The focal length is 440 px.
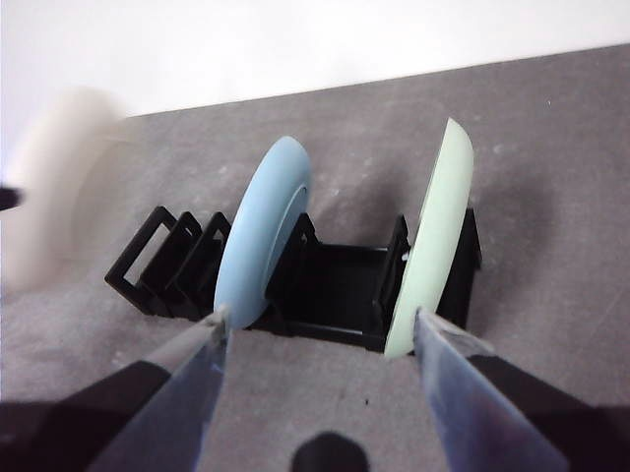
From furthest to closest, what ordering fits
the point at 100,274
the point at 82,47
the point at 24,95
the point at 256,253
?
the point at 24,95
the point at 82,47
the point at 100,274
the point at 256,253

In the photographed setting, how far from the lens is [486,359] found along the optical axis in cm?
9.8

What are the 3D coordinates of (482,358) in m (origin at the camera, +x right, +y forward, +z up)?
(0.035, 0.099, -0.027)

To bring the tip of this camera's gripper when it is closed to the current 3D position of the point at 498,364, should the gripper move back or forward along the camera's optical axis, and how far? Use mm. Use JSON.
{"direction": "back", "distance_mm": 38}

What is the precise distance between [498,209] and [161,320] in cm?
41.9

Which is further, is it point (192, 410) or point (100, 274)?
point (100, 274)

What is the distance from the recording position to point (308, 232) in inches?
19.50

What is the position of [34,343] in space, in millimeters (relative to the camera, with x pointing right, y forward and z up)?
(-389, 603, -148)

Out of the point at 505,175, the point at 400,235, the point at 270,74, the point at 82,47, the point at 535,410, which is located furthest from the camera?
the point at 82,47

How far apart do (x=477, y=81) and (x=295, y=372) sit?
49.0 centimetres

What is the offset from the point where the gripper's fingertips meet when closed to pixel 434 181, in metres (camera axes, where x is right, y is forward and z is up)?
(0.070, 0.145, 0.060)

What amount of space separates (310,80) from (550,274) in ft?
1.79

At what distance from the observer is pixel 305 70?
2.564ft

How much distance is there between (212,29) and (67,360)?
571mm

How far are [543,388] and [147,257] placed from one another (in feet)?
2.07

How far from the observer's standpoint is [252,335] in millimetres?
491

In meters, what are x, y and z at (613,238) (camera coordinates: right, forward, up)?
(0.273, 0.419, -0.003)

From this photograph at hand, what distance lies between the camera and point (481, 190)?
514mm

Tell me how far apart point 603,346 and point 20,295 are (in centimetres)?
76.9

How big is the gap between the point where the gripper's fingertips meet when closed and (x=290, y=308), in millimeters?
341

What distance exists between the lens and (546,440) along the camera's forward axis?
0.236 ft

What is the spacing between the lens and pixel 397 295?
1.417 ft

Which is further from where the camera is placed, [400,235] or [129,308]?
[129,308]

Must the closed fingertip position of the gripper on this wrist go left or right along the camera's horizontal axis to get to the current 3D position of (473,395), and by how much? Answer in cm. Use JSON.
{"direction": "right", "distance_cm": 3.3}

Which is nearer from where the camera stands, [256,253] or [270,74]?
[256,253]

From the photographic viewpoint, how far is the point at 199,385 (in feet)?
0.35

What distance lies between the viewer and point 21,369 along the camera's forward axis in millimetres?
578
